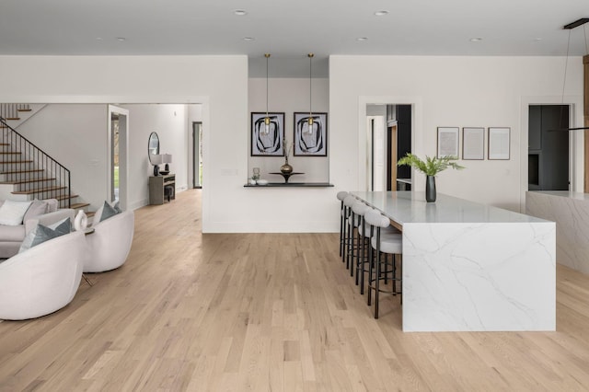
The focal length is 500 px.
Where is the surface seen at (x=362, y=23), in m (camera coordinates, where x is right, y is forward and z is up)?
(0.80, 5.95, 2.04)

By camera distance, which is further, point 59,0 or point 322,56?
point 322,56

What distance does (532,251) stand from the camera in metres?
3.37

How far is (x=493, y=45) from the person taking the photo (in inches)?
277

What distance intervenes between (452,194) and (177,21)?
15.7ft

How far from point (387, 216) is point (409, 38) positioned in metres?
3.63

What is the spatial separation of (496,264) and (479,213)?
0.55 metres

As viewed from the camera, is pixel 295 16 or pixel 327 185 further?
pixel 327 185

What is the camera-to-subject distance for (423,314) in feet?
11.2

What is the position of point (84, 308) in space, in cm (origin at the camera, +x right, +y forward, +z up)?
(-163, 390, -87)

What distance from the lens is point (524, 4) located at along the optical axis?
5207 mm

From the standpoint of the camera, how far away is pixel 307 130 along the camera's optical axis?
10.0 m

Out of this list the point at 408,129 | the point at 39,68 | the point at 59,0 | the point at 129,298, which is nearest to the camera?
the point at 129,298

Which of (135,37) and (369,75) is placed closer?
(135,37)

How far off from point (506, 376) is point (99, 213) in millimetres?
4148

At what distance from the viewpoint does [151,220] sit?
948cm

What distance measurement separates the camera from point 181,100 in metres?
7.79

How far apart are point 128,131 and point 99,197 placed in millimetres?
1777

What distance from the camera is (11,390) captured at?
8.23ft

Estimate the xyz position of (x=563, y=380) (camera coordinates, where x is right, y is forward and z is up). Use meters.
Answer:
(1.40, 2.61, -0.96)

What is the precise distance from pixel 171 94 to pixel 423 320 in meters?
5.71

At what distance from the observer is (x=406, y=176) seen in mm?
9453

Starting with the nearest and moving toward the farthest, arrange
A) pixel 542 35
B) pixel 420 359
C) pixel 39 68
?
pixel 420 359
pixel 542 35
pixel 39 68
